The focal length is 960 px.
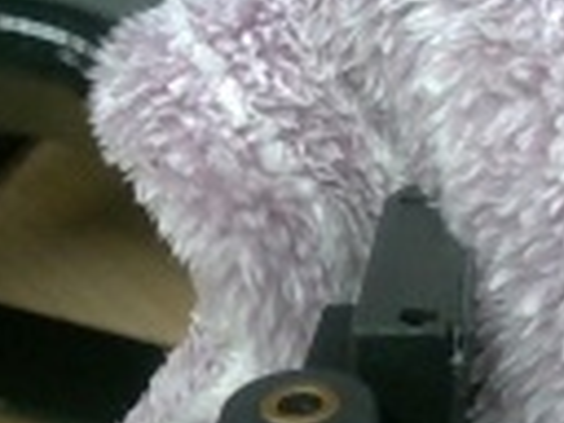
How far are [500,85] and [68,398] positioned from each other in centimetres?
18.3

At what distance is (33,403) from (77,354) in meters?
0.017

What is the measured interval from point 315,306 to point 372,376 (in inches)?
1.04

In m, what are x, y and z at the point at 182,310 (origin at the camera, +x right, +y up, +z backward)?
(-0.025, -0.027, -0.270)

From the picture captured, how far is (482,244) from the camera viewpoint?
0.089m

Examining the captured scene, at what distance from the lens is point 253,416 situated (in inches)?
2.80

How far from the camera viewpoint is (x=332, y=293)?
10.2cm

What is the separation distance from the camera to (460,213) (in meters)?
0.091

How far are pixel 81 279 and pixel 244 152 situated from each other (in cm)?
19.2

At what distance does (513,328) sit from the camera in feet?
0.276

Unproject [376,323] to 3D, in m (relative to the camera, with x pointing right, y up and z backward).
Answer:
(0.008, -0.009, -0.077)

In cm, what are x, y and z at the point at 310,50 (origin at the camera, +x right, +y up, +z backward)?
(0.3, 1.7, -10.2)

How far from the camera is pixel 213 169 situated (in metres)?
0.101

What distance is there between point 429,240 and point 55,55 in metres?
0.096

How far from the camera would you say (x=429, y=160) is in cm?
9.5

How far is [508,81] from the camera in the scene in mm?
90

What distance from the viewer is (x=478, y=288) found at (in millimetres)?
88

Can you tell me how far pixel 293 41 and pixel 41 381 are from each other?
0.173 m
